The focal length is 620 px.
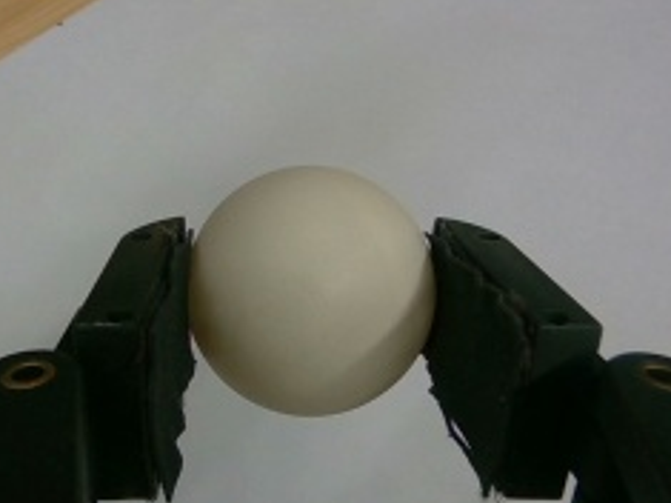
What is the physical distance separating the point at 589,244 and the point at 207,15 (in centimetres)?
20.9

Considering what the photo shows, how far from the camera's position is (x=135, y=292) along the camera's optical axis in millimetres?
79

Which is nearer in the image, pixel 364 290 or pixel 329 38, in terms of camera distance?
pixel 364 290

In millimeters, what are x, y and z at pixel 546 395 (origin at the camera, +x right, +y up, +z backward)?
(25, -17, -78)

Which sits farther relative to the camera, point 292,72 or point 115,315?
point 292,72

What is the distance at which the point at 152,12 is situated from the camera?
0.990ft

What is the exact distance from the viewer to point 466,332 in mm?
90

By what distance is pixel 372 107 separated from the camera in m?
0.30

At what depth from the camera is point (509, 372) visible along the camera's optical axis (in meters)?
0.08

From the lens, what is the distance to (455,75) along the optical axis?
313 millimetres

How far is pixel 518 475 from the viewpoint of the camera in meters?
0.08

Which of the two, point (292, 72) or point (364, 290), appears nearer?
point (364, 290)

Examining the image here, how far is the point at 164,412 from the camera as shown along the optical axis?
0.08m

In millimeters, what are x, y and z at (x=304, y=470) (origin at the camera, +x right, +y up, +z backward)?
(-12, -79, -223)

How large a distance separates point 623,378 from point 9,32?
1.111 ft

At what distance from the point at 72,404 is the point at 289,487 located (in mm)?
171

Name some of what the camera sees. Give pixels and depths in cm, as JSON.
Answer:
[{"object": "cream-white ball", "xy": [312, 290], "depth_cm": 8.8}]
